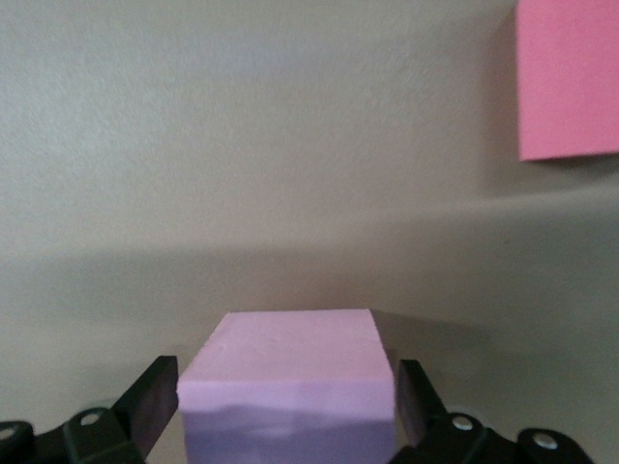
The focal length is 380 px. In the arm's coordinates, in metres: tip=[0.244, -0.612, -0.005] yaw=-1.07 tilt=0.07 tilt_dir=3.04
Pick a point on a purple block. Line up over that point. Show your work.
Purple block: pixel (286, 387)
Going straight down, the gripper lands at: (289, 376)
Gap right in the image: about 0.006 m
Gap up in the image: about 0.028 m (measured parallel to the ground, though from here the point appears below the landing spot)
Image right, in the arm's axes = (cos(yaw), sin(yaw)) = (cos(-1.07), sin(-1.07)) = (0.480, -0.877)
Image up, in the arm's axes = (-sin(yaw), cos(yaw)) = (0.877, 0.480)
Move = gap right * image right + gap up * image up = 0.006 * (0.480, -0.877) + 0.028 * (0.877, 0.480) = (0.027, 0.008) m
Target = tip + move = (0.244, -0.612) + (0.027, 0.008) = (0.271, -0.604) m
Distance to move = sqrt(0.027^2 + 0.008^2) = 0.028 m
Already lined up (within 0.02 m)? 0.028 >= 0.02, so no
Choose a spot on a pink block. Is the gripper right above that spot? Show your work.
Pink block: pixel (568, 76)
Going straight down, the gripper lands at: (289, 376)
Gap right in the image: about 0.089 m
Gap up in the image: about 0.115 m
Image right, in the arm's axes = (cos(yaw), sin(yaw)) = (cos(-1.07), sin(-1.07)) = (0.480, -0.877)
Image up, in the arm's axes = (-sin(yaw), cos(yaw)) = (0.877, 0.480)
Move = gap right * image right + gap up * image up = 0.089 * (0.480, -0.877) + 0.115 * (0.877, 0.480) = (0.144, -0.023) m
Target = tip + move = (0.244, -0.612) + (0.144, -0.023) = (0.388, -0.635) m
Distance to move = sqrt(0.144^2 + (-0.023)^2) = 0.146 m
Lined up (within 0.02 m)? 0.146 >= 0.02, so no
